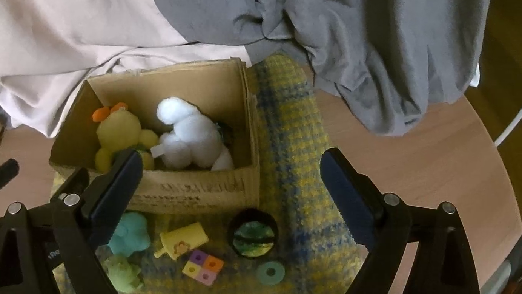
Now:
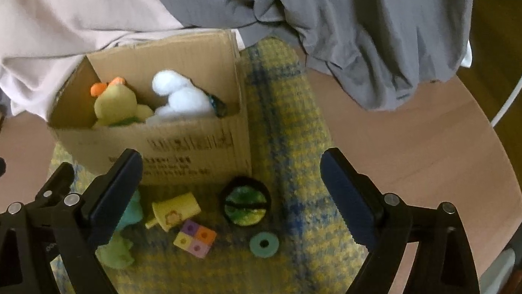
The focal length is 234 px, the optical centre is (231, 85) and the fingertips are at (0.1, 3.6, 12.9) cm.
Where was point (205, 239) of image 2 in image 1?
[213, 268]
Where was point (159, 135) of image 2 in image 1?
[169, 181]
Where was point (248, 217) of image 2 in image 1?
[256, 250]
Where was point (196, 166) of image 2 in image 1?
[204, 202]
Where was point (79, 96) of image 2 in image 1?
[80, 124]
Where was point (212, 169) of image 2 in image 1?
[221, 204]
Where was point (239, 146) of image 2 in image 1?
[250, 190]
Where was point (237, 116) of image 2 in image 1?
[250, 167]
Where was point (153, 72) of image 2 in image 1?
[157, 99]
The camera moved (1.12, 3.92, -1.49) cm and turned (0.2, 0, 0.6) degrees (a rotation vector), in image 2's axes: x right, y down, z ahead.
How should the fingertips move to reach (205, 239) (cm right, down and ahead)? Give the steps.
Match in image 1: (213, 268)
Lens distortion: too large to triangulate
Depth by eye ≈ 22.9 cm
Right of the camera ≈ -3.0 cm
Down from the camera ≈ 18.1 cm
From the fingertips = (right, down, depth) − fingertips = (-3.0, 18.1, 22.9) − (0.1, 3.6, 12.9) = (-3.1, 14.5, 10.0) cm
Between the fingers? no
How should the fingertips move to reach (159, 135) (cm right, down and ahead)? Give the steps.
Match in image 1: (169, 181)
Lens distortion: too large to triangulate
Depth by eye ≈ 19.8 cm
Right of the camera ≈ -6.4 cm
Down from the camera ≈ 4.5 cm
From the fingertips = (right, down, depth) − fingertips = (-6.4, 4.5, 19.8) − (0.1, 3.6, 12.9) = (-6.5, 0.9, 6.9) cm
Between the fingers? no
